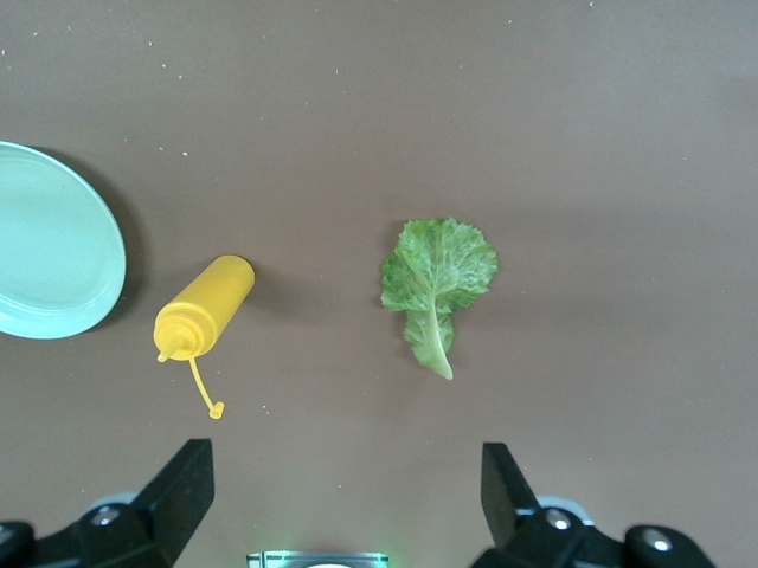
lateral and vertical gripper move to the green lettuce leaf at 441,266:
Right 7.4 cm / up 4.4 cm
lateral and vertical gripper move to the yellow squeeze bottle at 191,324:
Left 12.7 cm / up 1.1 cm
lateral and vertical gripper move to the mint-green plate at 62,245:
Left 31.2 cm / up 6.6 cm
the yellow squeeze bottle at 191,324 depth estimate:
33.5 cm
